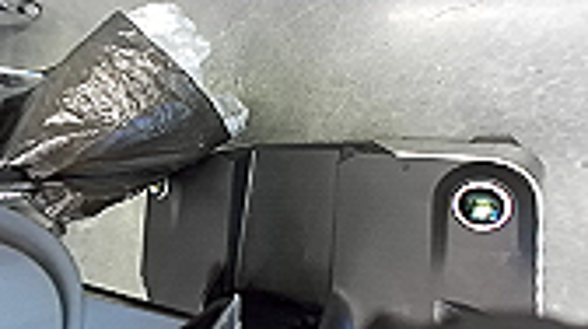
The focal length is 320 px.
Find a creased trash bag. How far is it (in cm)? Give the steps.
Location: (120, 124)
Edges: (36, 199), (181, 67)
Apparent size = sqrt((181 - 36)^2 + (199 - 67)^2) = 196 px
Actual size ≈ 27.2 cm
Distance = focal length * actual size / apparent size = 320 * 27.2 / 196 = 44.4 cm
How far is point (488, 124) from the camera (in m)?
0.57
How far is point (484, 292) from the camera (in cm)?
34.2
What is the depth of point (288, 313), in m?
0.47
